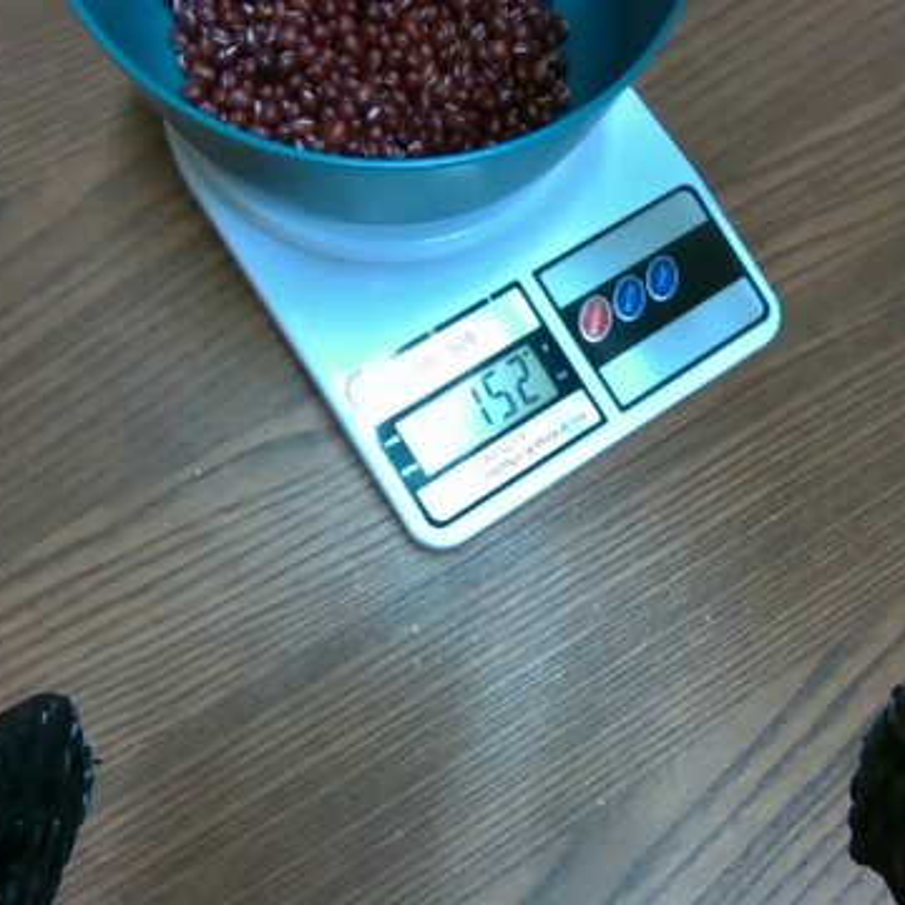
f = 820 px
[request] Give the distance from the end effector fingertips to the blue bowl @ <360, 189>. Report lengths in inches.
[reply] 5.9
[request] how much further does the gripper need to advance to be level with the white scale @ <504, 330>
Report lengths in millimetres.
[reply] 188
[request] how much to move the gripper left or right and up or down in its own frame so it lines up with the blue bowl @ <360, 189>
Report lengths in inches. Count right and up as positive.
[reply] (-1.2, 1.7)
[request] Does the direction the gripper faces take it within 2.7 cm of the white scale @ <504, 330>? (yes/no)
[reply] yes
